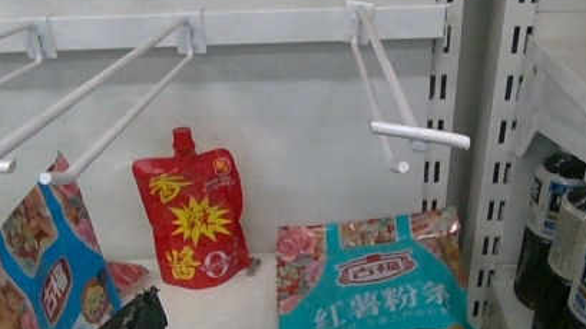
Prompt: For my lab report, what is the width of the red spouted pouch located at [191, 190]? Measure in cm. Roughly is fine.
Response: 9

